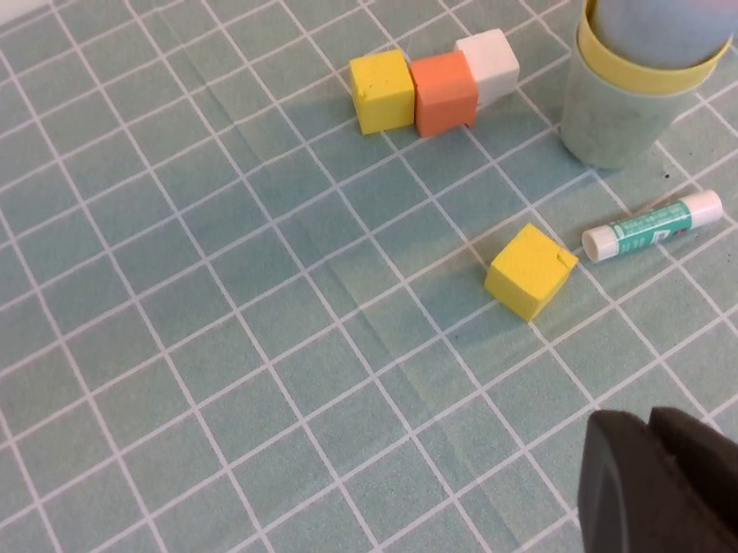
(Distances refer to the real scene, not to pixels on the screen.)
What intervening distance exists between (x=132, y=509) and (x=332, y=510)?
10.7cm

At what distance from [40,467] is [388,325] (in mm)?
207

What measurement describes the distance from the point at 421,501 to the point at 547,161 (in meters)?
0.228

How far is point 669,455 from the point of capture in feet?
0.316

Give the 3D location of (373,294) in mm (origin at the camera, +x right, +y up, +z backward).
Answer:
(1, -6, -421)

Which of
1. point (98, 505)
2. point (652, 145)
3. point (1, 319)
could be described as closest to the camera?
point (98, 505)

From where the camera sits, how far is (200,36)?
0.502 m

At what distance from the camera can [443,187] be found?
0.449 m

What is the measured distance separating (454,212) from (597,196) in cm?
9.0

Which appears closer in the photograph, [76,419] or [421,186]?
[76,419]

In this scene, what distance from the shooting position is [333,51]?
0.494 m

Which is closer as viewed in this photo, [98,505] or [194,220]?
[98,505]

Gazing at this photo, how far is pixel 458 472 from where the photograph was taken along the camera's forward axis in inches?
15.00

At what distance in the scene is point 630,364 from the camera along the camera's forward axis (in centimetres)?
40.1

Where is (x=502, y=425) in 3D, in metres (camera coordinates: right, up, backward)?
(0.072, -0.078, -0.390)

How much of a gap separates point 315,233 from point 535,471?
0.627ft

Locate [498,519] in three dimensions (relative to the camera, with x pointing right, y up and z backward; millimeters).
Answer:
(67, -123, -371)

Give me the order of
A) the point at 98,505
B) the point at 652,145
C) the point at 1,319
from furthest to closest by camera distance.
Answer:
the point at 652,145 > the point at 1,319 > the point at 98,505

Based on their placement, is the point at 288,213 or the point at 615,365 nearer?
the point at 615,365

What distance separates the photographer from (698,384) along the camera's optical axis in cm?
39.6

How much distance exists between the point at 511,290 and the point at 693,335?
0.361 ft

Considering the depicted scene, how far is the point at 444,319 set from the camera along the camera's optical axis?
0.414 meters

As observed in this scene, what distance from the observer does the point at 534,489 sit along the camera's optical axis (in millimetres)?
377
